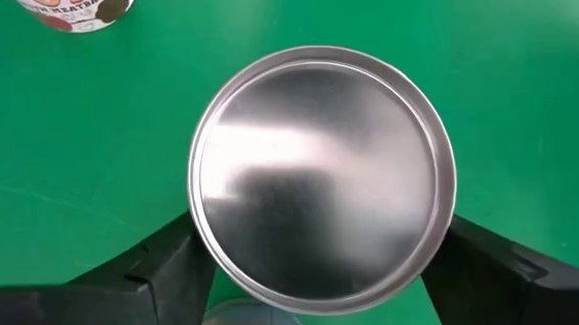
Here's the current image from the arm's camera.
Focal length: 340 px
Is the green mat at column 542, row 70 farther from the camera than the spot at column 232, row 277, or is it the other way around?
A: the green mat at column 542, row 70
B: the spot at column 232, row 277
A
The spot at column 409, row 324 — depth?
A: 173 mm
B: 106 mm
A
Estimate, in the real 3D scene, the distance from the spot at column 232, row 277 to the green mat at column 542, row 70.
A: 225 mm
B: 377 mm
A
Tell me whether the spot at column 398, row 218 is closer to the camera than the spot at column 190, row 50.
A: Yes
B: No
A
whether the spot at column 513, row 93 is farther from the viewer than the spot at column 38, row 18
A: Yes
B: No
A
What's the distance to the spot at column 336, row 27 from the camera position?
A: 195 mm
B: 291 mm
A
distance the spot at column 409, row 324 and the spot at column 513, row 93
A: 219 mm
B: 328 mm
C: 490 mm
D: 147 mm
D
If you stretched a string from the spot at column 398, row 218 straight to the spot at column 190, row 50, how long would it be?
A: 269 mm
B: 472 mm
C: 153 mm
C
